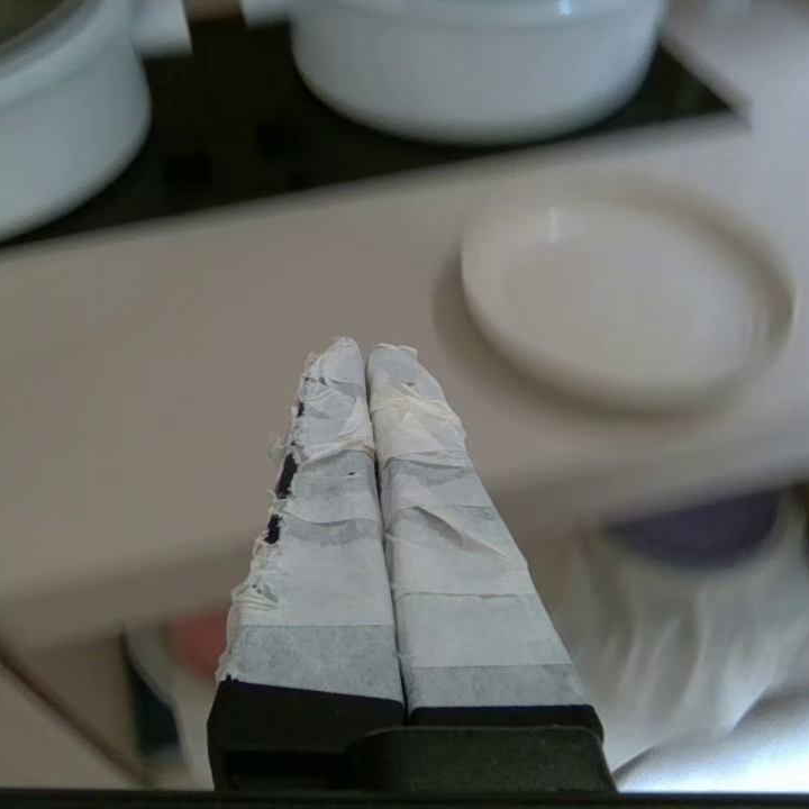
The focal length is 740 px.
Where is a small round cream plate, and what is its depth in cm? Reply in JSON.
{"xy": [624, 284], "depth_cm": 48.9}
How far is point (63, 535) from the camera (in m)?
0.394
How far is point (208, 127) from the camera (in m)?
0.631
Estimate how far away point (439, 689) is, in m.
0.078
